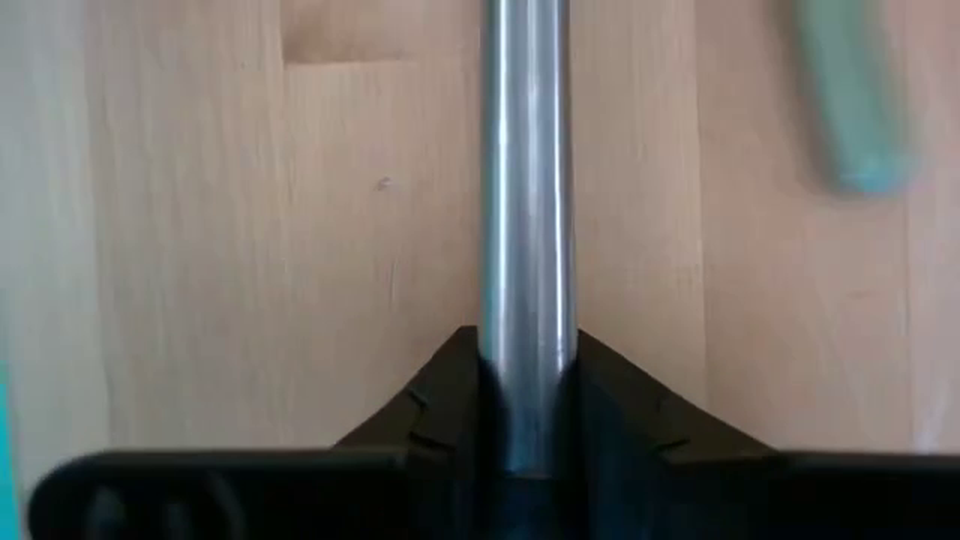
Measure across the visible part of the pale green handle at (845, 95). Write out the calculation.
Actual size ~ 1.6 cm
Endpoints: (819, 101), (889, 86)
Size in the image = sqrt((889 - 819)**2 + (101 - 86)**2) = 72 px
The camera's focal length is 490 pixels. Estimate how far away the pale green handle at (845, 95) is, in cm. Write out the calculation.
Distance from the camera = focal length * actual size / size in the image = 490 * 1.6 / 72 = 10.9 cm
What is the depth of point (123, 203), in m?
0.114
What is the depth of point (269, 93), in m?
0.112
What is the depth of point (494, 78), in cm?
9.7
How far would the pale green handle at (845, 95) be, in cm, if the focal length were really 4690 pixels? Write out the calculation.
Distance from the camera = focal length * actual size / size in the image = 4690 * 1.6 / 72 = 104.2 cm
